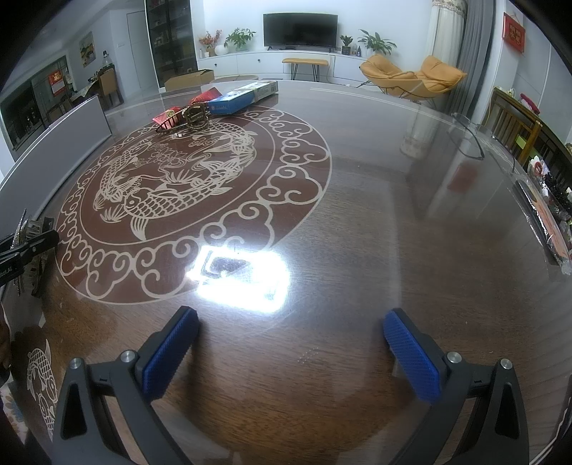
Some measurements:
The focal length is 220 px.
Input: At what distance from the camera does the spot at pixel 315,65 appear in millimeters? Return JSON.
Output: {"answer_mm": 1853}
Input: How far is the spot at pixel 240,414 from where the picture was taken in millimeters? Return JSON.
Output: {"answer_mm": 84}
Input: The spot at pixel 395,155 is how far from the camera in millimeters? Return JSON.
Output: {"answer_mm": 209}
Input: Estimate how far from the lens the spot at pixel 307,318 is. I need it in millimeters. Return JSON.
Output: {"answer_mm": 114}
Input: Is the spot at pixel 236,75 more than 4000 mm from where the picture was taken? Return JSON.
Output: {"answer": false}
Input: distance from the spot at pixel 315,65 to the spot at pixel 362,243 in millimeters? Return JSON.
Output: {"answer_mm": 2657}
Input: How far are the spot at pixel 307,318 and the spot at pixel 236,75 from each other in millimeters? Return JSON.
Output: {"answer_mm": 3126}
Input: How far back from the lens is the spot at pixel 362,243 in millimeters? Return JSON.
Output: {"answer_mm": 142}
